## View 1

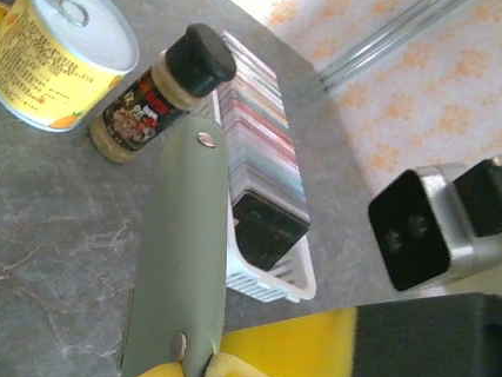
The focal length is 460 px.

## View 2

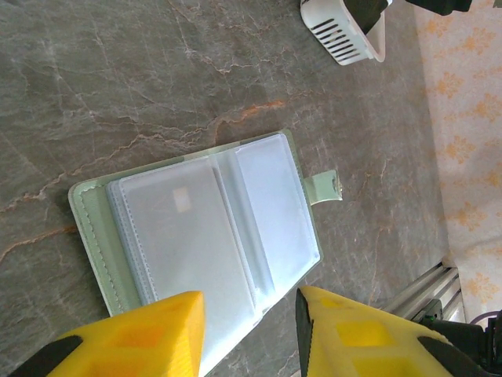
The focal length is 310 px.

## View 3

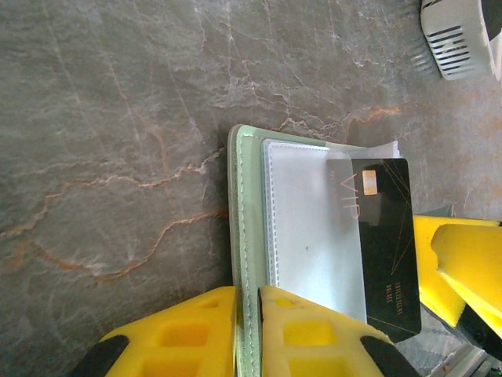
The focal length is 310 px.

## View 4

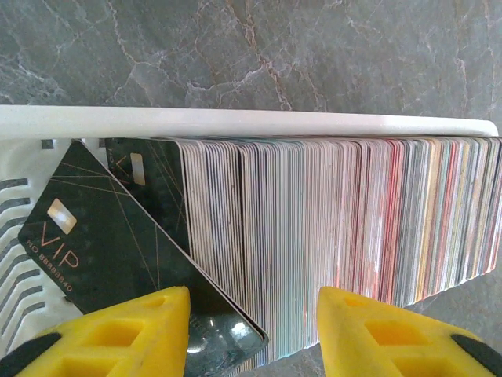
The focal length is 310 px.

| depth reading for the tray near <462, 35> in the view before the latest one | 9.5 in |
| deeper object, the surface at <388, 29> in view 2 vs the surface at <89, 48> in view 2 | the surface at <388, 29> in view 2 |
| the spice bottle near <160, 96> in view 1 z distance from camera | 11.3 in |
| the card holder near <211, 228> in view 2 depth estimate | 6.1 in |
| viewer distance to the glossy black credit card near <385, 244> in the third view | 5.4 in |
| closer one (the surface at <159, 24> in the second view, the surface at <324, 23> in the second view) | the surface at <159, 24> in the second view |
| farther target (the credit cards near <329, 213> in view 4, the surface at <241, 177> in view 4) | the credit cards near <329, 213> in view 4 |
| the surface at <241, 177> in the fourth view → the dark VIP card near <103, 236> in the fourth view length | 1.9 in |
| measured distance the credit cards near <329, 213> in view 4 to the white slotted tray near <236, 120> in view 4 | 1.9 in |
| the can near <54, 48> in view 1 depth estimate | 9.5 in |
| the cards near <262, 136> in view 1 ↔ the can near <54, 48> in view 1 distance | 7.8 in |
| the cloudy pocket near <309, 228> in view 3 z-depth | 4.6 in |
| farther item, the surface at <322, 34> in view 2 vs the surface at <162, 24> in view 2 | the surface at <322, 34> in view 2 |
